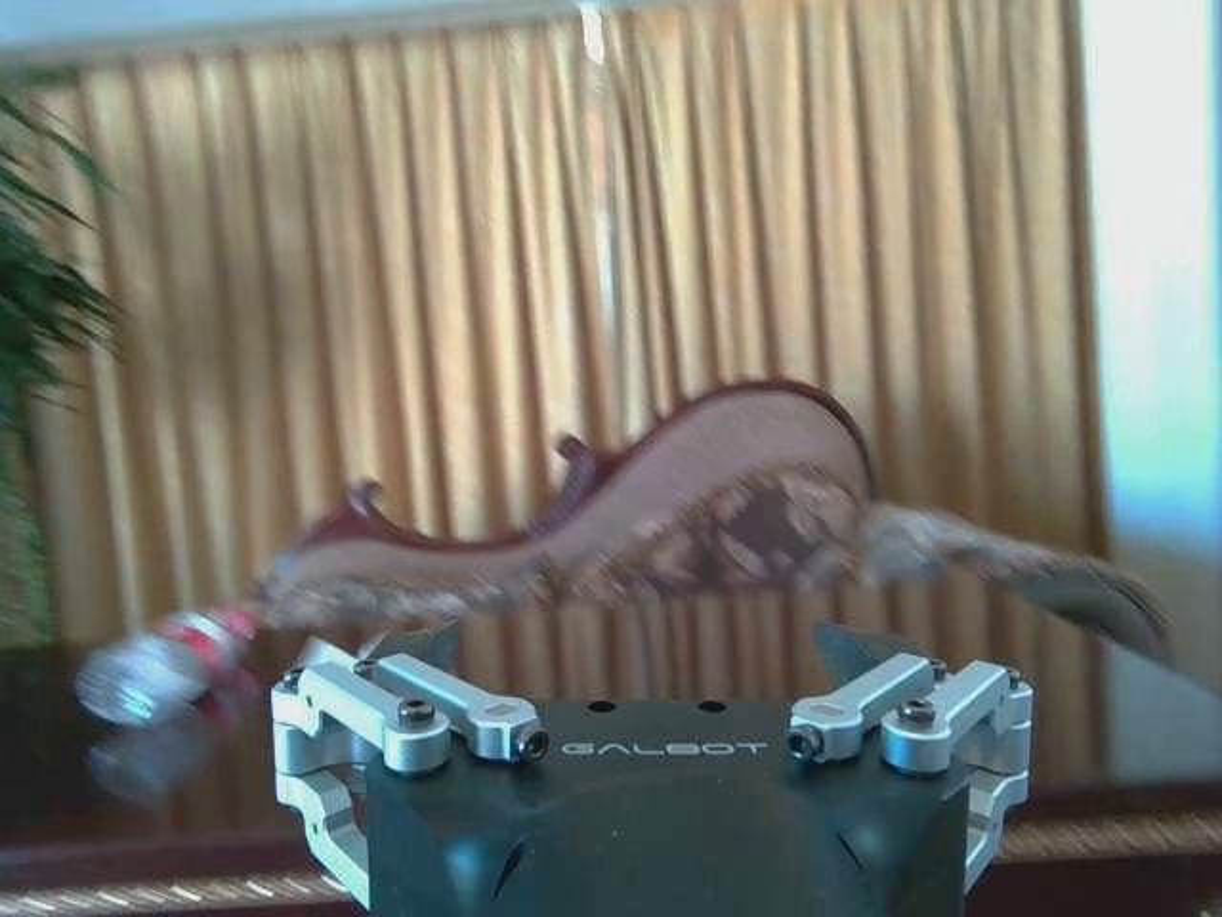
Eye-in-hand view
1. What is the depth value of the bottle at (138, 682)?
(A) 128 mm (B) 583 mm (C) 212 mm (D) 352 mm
(B)
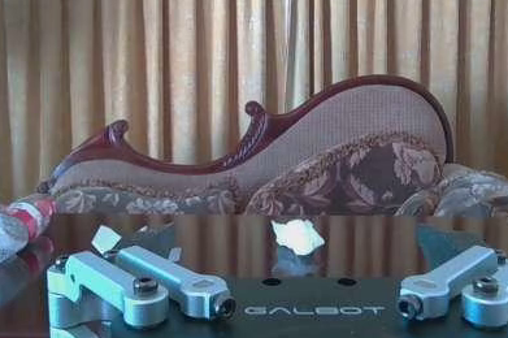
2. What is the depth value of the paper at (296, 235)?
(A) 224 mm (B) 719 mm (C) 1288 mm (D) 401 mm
(B)
